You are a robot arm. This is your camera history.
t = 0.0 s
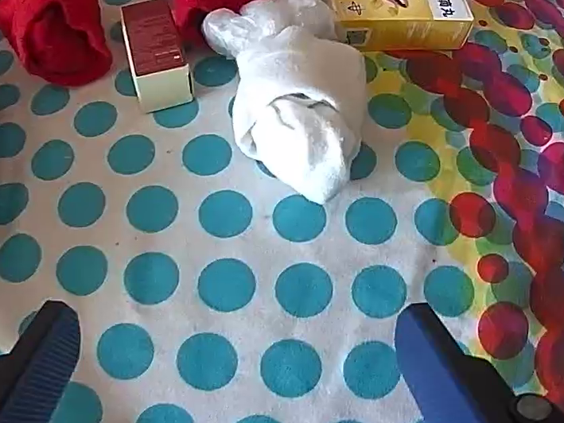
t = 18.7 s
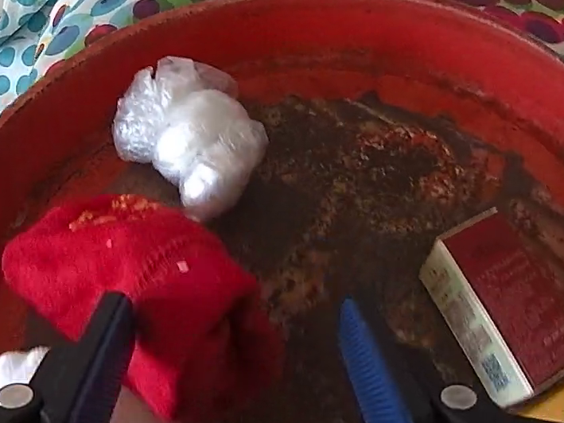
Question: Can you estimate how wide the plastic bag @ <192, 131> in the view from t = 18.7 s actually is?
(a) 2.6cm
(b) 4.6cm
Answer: (b)

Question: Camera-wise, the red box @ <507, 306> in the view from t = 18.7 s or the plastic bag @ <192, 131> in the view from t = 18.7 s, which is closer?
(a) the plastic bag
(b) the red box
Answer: (b)

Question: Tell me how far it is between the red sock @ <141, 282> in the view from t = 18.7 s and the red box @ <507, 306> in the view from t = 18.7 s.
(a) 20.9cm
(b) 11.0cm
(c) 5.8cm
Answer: (b)

